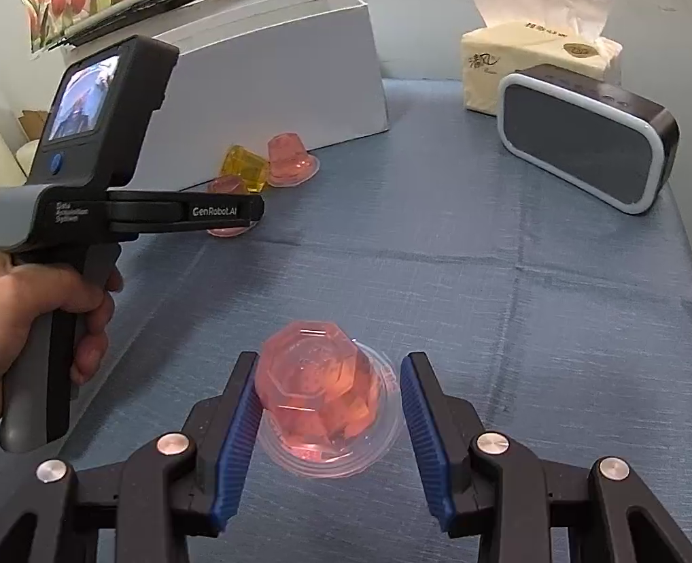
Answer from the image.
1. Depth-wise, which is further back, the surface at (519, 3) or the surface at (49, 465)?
surface at (519, 3)
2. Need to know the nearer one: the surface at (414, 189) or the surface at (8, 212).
surface at (8, 212)
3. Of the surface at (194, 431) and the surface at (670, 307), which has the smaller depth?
surface at (194, 431)
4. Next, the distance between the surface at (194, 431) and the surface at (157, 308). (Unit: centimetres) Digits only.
19.6
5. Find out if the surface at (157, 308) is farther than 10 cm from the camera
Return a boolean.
True
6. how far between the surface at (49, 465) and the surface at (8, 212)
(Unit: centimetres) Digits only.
12.5
